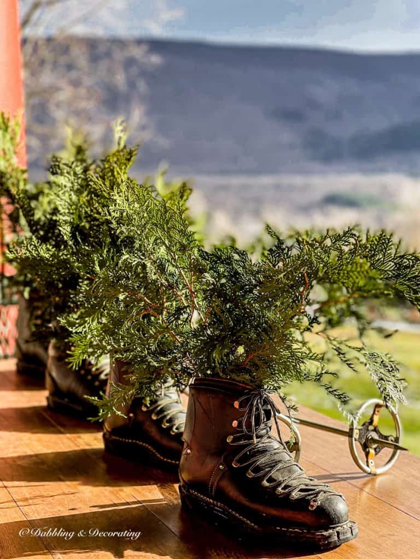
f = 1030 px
Q1. How far apart are the boot sole seen at [275, 533] and the surface at [156, 477] in real space, point to point? Roughly is fine.
A1. 0.4 meters.

Q2. How much distance separates the camera from the leather hiking boot seen at [253, 470]? Roughly is fine.
A2. 1.6 meters.

Q3. please estimate depth for the boot sole seen at [275, 533]
Roughly is fine.
A3. 1.6 meters.

Q4. Tell me how far into the scene the surface at [134, 270] sits, measured from the camera. Roughly is fine.
A4. 1.7 meters.

Q5. The surface at [307, 247] or the surface at [156, 477]: which one is farther away from the camera?
A5. The surface at [156, 477].

Q6. How far does the camera sit from the surface at [272, 296]? Roughly is fine.
A6. 1.6 meters.

